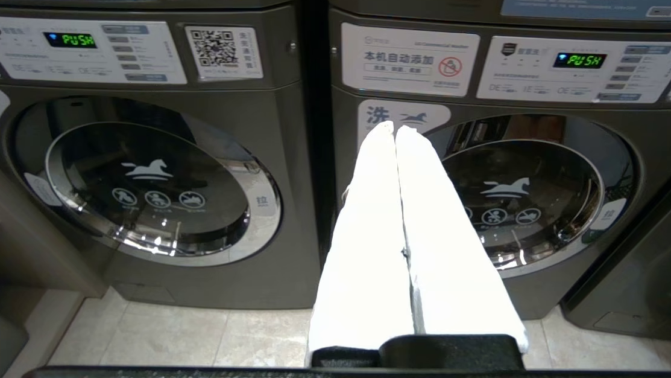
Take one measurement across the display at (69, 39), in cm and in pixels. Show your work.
True size ≈ 6.9 cm
Opposite edges: (47, 39), (94, 41)
Size in pixels = √((94 − 47)² + (41 − 39)²) = 47 px
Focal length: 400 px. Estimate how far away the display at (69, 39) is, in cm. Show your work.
Distance from the camera = focal length × true size ÷ size in pixels = 400 × 6.9 ÷ 47 = 58.7 cm
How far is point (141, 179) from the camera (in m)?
0.821
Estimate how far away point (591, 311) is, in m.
1.158
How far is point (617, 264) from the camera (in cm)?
99.8
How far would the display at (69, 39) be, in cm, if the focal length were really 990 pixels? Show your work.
Distance from the camera = focal length × true size ÷ size in pixels = 990 × 6.9 ÷ 47 = 145.3 cm
